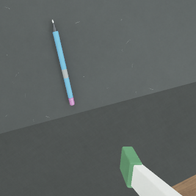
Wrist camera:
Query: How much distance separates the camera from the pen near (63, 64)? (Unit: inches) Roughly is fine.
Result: 11 in from the camera.
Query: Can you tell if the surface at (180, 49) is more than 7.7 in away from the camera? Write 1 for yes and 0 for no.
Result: 1
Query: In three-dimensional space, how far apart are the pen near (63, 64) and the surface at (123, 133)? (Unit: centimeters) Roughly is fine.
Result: ~15 cm
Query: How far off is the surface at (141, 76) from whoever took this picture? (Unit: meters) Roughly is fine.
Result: The surface at (141, 76) sits about 0.30 m away.
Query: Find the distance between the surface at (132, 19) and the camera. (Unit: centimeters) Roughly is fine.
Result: The camera is 27 cm from the surface at (132, 19).
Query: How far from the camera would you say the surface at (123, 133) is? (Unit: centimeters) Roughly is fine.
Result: Close to 34 cm.
